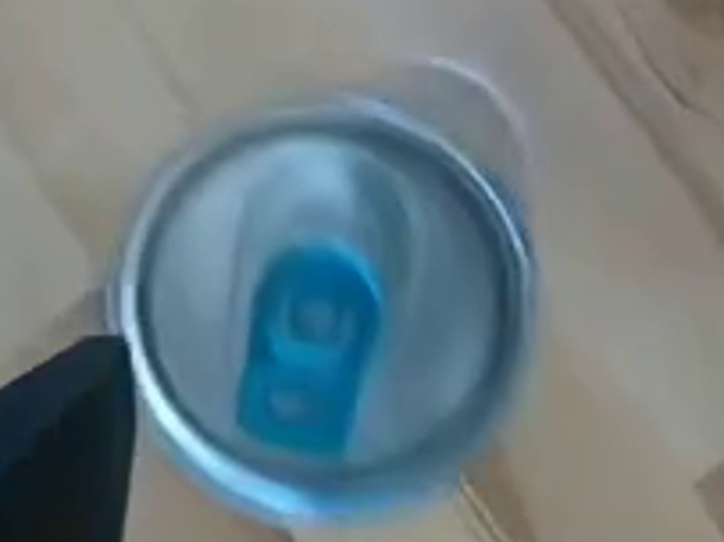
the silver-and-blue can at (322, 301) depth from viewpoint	0.142 m
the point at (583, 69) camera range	0.263 m
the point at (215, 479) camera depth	0.147 m
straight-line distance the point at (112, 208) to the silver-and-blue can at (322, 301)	0.153 m
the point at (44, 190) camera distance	0.284 m
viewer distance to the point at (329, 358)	0.143 m
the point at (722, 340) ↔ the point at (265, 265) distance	0.162 m
